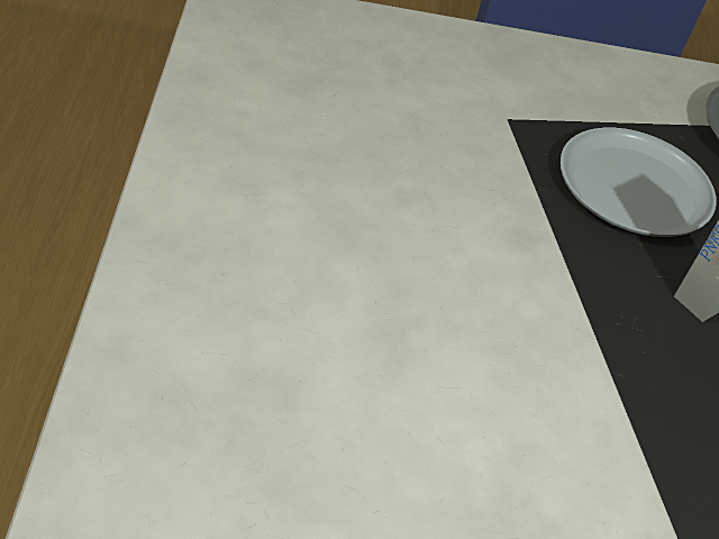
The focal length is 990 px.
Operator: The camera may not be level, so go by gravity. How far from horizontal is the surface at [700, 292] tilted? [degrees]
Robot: Approximately 90°
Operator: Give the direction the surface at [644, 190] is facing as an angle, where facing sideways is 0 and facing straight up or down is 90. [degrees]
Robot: Approximately 90°
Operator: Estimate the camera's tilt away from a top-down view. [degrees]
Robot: Approximately 44°
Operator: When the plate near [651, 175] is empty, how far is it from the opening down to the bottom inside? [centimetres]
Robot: Approximately 1.1 centimetres
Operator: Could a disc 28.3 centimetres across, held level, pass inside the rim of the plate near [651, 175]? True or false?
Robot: False
